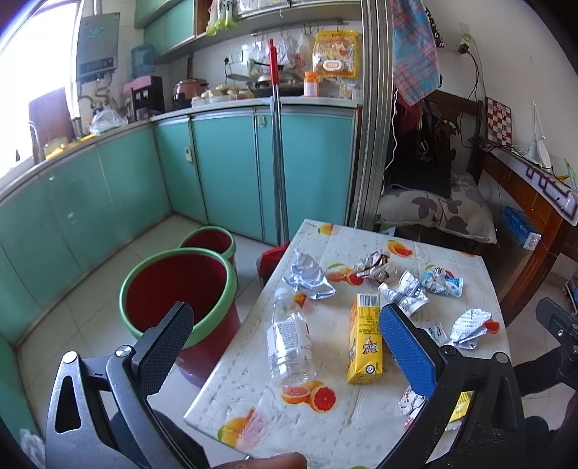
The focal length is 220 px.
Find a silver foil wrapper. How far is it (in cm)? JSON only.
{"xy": [307, 279], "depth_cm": 40.0}
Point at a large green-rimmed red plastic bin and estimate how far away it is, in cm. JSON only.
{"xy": [197, 277], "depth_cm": 51.9}
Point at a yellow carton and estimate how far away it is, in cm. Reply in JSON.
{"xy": [366, 349], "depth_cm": 25.3}
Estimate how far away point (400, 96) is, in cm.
68.7
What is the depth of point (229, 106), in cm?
84.6
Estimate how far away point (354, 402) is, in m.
0.237
